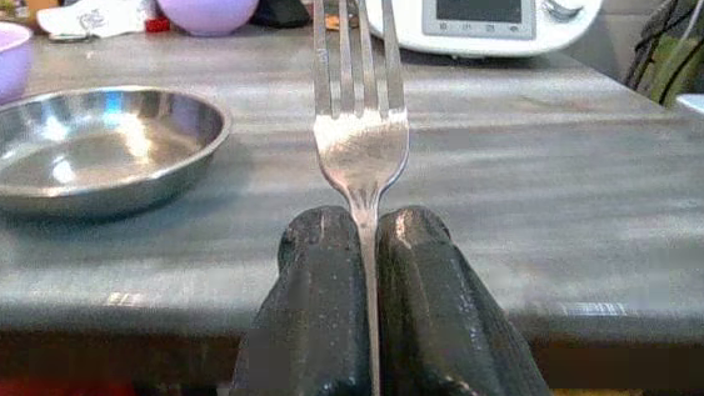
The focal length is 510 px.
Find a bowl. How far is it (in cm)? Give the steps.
Position in the image: (206, 5)
Endpoints: (159, 5), (256, 5)
Size in the image = 256 - 159 = 97 px
True size ≈ 12.4 cm
Distance from the camera = focal length · true size / size in the image = 510 · 12.4 / 97 = 65.2 cm
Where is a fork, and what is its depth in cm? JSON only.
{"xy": [360, 136], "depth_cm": 12.3}
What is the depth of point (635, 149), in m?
0.368
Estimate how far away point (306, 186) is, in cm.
30.4
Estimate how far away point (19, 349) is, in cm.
22.7
